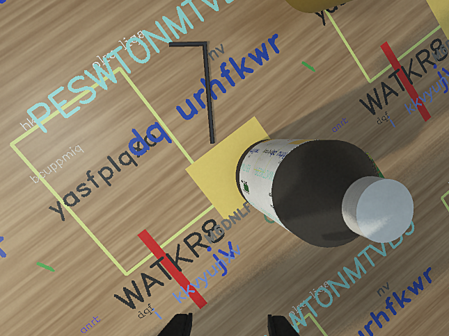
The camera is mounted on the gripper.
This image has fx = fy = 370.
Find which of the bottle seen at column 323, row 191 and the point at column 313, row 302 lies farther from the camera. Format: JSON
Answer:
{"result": "point at column 313, row 302"}
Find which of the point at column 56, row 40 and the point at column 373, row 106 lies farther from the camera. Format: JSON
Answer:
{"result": "point at column 373, row 106"}
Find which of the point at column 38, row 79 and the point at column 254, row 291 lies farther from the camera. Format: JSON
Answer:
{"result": "point at column 254, row 291"}
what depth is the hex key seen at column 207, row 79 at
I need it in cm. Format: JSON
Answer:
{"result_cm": 31.2}
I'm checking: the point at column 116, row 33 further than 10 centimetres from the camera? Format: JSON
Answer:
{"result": true}
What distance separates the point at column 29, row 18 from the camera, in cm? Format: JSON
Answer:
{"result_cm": 28.5}
